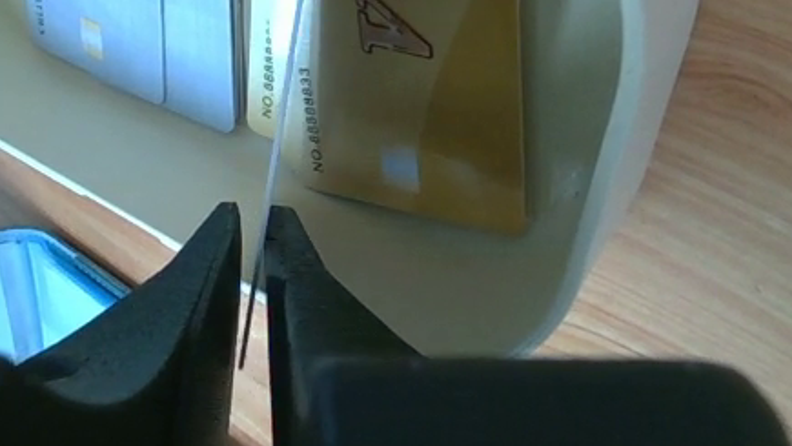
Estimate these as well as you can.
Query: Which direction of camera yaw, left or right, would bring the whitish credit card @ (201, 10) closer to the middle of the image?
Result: left
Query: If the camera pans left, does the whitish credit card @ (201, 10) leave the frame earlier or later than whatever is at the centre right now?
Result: later
